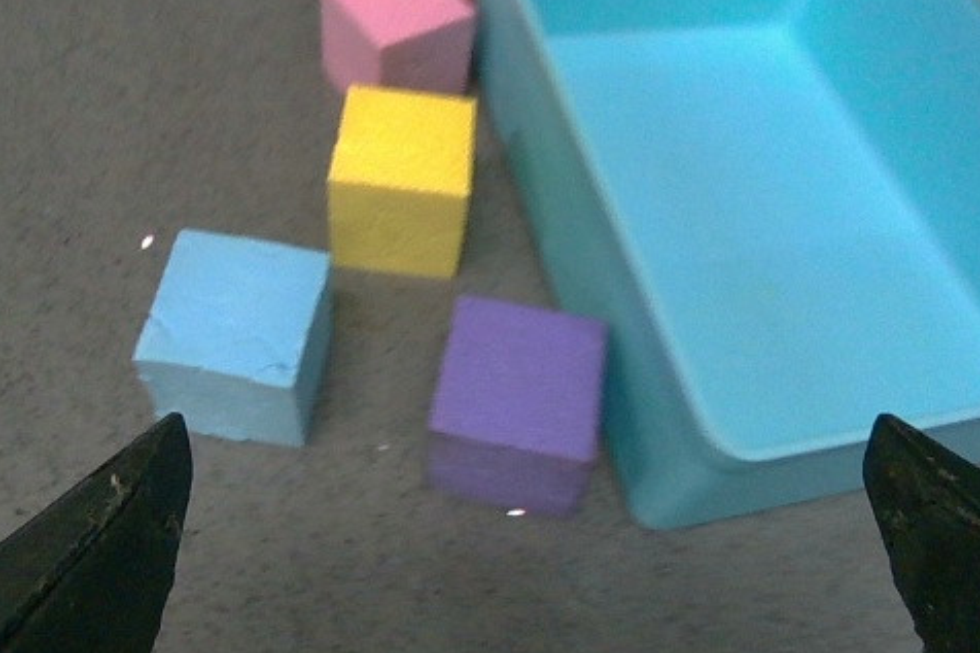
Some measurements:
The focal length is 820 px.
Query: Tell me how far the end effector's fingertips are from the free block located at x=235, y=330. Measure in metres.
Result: 0.215
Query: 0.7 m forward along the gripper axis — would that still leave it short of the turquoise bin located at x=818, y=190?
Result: Nope
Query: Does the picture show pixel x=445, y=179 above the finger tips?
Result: Yep
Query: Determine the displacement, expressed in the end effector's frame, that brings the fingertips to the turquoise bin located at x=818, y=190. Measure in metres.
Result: 0.198 right / 0.128 down / 0.337 forward
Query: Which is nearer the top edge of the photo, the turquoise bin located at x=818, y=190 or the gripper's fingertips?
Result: The turquoise bin located at x=818, y=190
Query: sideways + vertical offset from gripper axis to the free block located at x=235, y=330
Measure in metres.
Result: 0.085 left / 0.104 down
